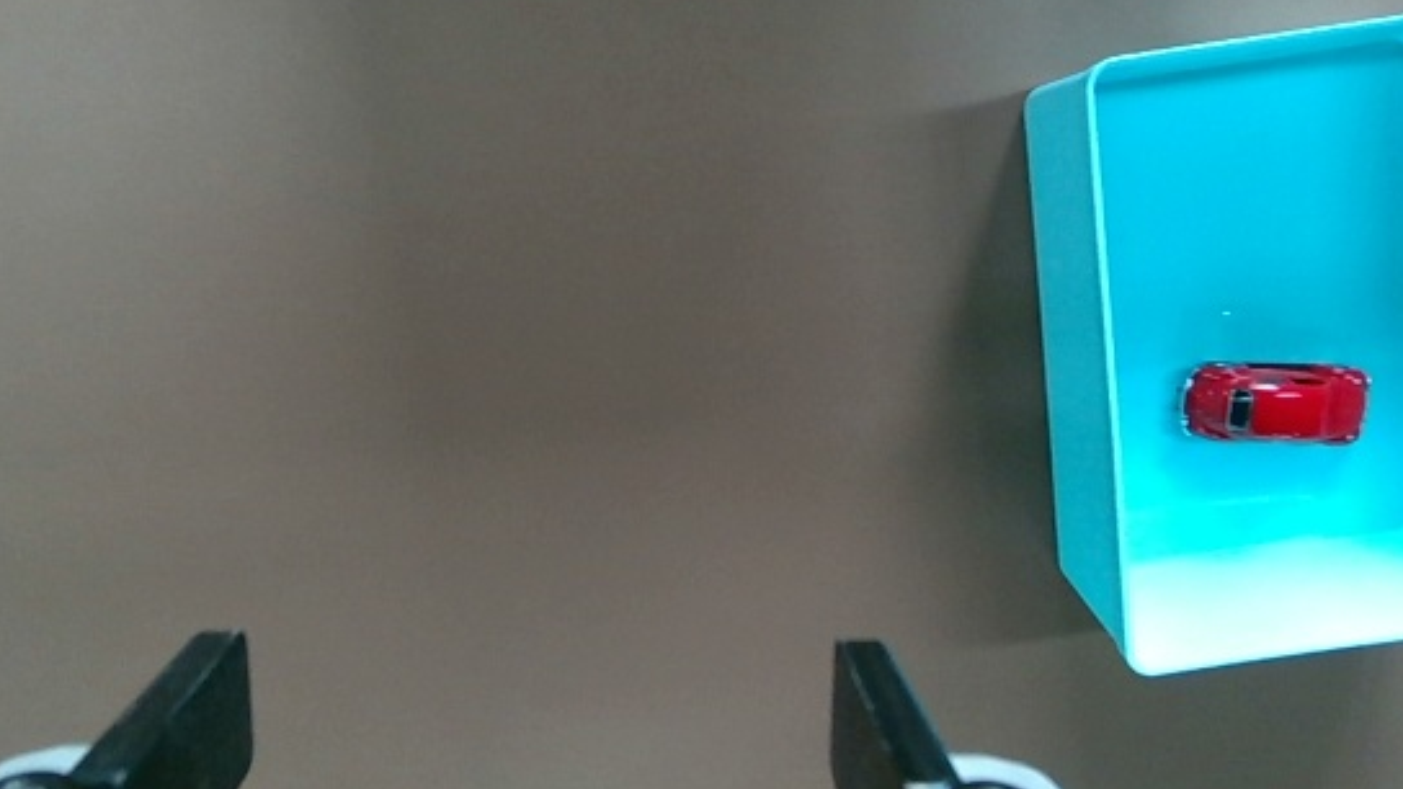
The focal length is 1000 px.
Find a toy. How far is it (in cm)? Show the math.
Position in the image: (1272, 403)
Endpoints: (1275, 438), (1277, 366)
Size in pixels = √((1277 − 1275)² + (438 − 366)²) = 72 px
Real size ≈ 4.1 cm
Depth = focal length × real size / size in pixels = 1000 × 4.1 / 72 = 56.9 cm
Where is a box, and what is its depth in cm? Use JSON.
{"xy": [1066, 377], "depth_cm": 55.3}
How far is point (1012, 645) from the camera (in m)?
0.616
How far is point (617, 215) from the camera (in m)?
0.576
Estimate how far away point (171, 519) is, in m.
0.600
